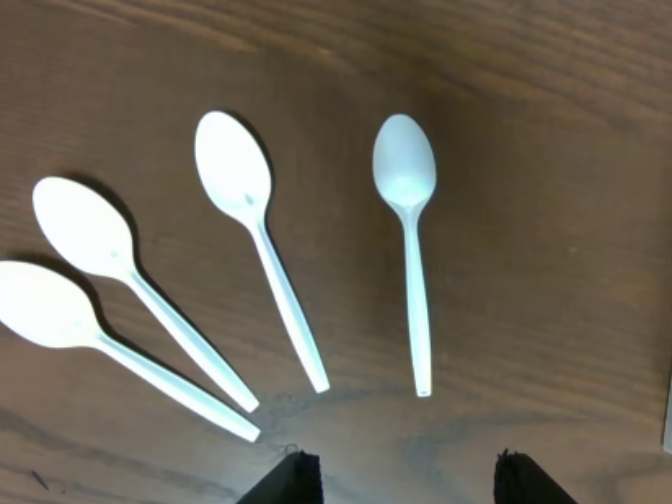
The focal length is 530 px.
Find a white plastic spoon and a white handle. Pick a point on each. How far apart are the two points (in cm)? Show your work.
White plastic spoon: at (229, 155), depth: about 30.5 cm
White handle: at (175, 385), depth: about 29.3 cm
Offset in the image plane: about 13.3 cm
Depth offset = 30.5 - 29.3 = 1.2 cm
Distance = sqrt(offset in the image plane^2 + depth offset^2) = sqrt(13.3^2 + 1.2^2) = 13.4 cm
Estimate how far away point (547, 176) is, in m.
0.33
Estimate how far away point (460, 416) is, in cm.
30.7
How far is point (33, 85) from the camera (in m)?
0.31
